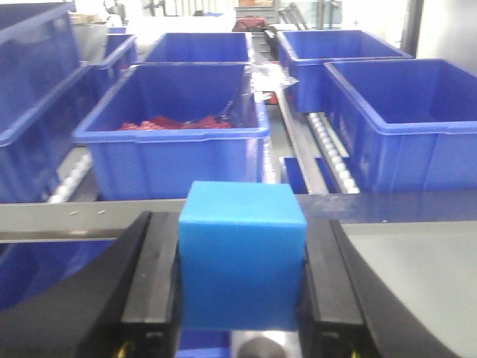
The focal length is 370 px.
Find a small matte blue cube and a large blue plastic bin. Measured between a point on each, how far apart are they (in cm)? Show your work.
Small matte blue cube: pixel (243, 253), depth ≈ 9.9 cm
Large blue plastic bin: pixel (172, 159), depth ≈ 68.4 cm
Difference across the image ≈ 11.4 cm
Depth difference = 68.4 - 9.9 = 58.5 cm
Straight-line distance = √(difference across the image² + depth difference²) = √(11.4² + 58.5²) = 59.6 cm
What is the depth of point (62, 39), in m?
0.97
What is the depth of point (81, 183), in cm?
84.8
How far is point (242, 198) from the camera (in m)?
0.11
